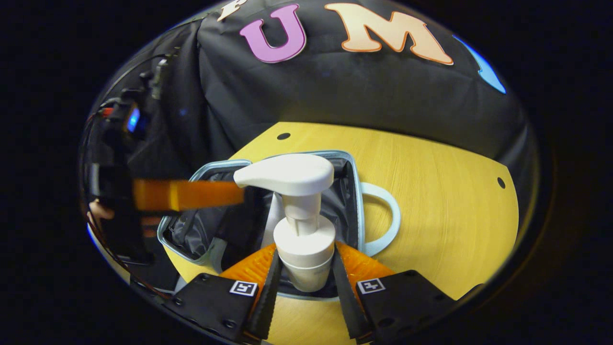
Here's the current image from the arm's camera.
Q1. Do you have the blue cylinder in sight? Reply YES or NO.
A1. NO

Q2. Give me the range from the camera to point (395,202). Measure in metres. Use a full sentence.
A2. Along the camera's viewing axis, point (395,202) is 0.244 metres out.

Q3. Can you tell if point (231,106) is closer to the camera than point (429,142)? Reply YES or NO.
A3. NO

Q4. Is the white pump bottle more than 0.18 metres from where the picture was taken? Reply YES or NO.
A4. NO

